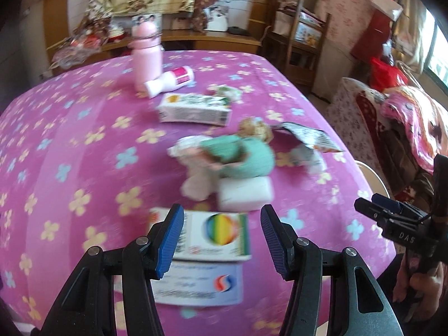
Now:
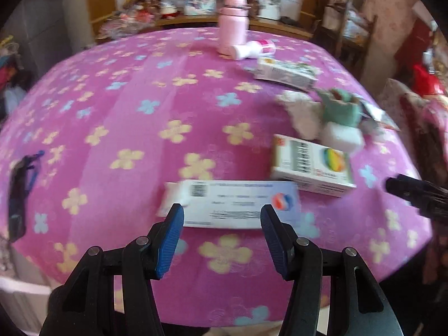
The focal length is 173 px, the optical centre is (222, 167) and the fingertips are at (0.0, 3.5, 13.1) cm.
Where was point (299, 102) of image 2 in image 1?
[192, 154]
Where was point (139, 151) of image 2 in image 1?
[56, 224]
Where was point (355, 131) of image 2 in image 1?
[260, 183]
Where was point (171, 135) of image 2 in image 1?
[76, 207]
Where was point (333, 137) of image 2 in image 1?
[222, 201]
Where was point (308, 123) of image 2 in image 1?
[200, 181]
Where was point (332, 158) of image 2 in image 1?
[219, 226]
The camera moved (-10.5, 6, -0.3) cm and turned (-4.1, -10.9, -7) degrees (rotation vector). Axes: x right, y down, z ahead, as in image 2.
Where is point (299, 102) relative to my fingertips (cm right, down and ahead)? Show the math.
Same point in image 1: (192, 154)
Lens distortion: too large to triangulate
Depth by eye ≈ 22.2 cm
Right of the camera ≈ 11.3 cm
Down from the camera ≈ -9.4 cm
From the fingertips = (right, down, depth) - fingertips = (11.3, -9.4, 22.2) - (0.0, 3.5, 13.1) = (11.3, -12.9, 9.1) cm
If I closed now, would that point be between the fingertips? no
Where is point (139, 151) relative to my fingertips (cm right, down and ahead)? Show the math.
Same point in image 1: (56, 224)
Lens distortion: too large to triangulate
Depth by eye ≈ 19.6 cm
Right of the camera ≈ -10.1 cm
Down from the camera ≈ -1.9 cm
From the fingertips = (right, down, depth) - fingertips = (-10.1, -1.9, 19.6) - (0.0, 3.5, 13.1) = (-10.1, -5.4, 6.5) cm
If I closed now, would that point be between the fingertips? no
